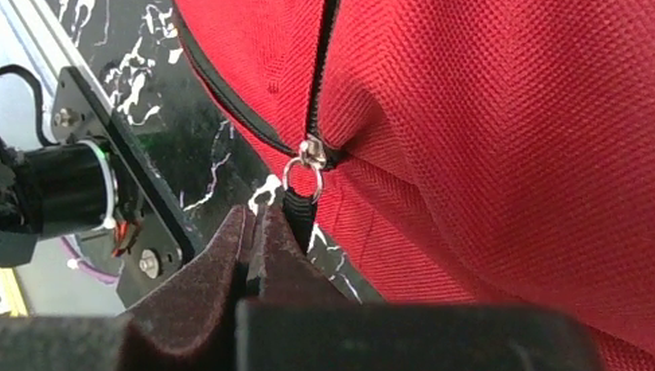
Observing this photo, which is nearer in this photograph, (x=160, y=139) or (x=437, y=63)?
(x=437, y=63)

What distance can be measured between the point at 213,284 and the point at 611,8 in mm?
81

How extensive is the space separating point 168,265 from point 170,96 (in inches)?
4.30

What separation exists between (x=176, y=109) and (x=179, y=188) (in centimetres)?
4.9

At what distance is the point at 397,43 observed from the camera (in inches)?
4.77

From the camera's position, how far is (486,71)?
0.12 m

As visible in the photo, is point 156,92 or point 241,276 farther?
point 156,92

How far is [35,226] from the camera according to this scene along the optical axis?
35.1cm

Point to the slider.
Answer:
[310, 149]

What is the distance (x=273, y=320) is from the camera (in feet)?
0.11

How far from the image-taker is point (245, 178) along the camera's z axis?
30.8cm

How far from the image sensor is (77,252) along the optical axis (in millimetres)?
485

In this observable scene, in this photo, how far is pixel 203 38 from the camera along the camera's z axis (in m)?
0.22

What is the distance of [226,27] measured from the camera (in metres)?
0.21

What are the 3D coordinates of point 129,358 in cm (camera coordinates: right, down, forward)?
(-1.3, 1.1, 3.8)

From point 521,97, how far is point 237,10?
4.92 inches

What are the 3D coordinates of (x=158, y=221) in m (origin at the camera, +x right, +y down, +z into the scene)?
(-0.110, 0.023, 0.371)

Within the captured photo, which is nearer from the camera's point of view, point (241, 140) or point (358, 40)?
point (358, 40)
